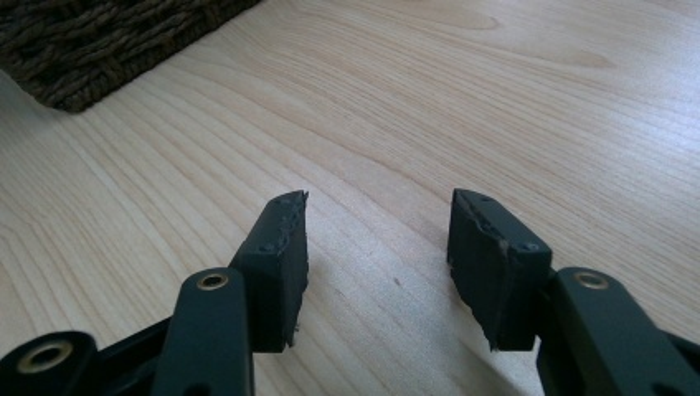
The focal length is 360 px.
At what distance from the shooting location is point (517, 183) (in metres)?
0.122

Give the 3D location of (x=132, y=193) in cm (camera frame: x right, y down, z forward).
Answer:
(-8.4, -0.1, 13.9)

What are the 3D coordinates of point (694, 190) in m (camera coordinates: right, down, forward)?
(0.110, -0.002, 0.114)

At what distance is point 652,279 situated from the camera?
101 millimetres

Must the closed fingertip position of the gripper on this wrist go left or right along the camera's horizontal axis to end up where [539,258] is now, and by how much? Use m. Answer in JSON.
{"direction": "right", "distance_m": 0.025}

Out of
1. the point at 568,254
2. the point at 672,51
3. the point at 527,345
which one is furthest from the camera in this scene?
the point at 672,51

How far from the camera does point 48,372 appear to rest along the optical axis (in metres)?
0.050

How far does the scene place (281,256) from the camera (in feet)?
0.221

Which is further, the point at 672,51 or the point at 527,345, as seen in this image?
the point at 672,51

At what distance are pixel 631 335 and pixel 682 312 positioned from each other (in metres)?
0.066

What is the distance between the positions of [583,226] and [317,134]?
3.88 inches

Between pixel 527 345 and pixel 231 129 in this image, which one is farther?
pixel 231 129

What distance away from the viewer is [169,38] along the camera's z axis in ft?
0.606

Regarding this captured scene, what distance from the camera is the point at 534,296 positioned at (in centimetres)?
6.7

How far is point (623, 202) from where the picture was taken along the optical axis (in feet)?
0.375

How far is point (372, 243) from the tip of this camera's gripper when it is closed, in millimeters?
9

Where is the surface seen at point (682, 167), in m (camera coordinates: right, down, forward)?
(0.111, -0.010, 0.119)

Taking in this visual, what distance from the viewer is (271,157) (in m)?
0.141

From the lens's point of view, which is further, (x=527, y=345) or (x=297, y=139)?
(x=297, y=139)

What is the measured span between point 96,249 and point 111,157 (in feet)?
0.147

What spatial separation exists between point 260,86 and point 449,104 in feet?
0.280

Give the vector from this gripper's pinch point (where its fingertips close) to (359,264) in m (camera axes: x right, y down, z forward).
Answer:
(-0.006, 0.015, 0.001)

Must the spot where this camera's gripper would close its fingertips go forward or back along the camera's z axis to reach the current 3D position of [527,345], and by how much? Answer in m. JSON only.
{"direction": "back", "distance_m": 0.041}

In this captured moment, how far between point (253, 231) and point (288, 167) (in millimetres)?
66

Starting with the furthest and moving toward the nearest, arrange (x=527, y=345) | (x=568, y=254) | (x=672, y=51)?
(x=672, y=51) > (x=568, y=254) > (x=527, y=345)

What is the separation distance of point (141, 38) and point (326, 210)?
0.137 metres

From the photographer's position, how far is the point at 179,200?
0.441ft
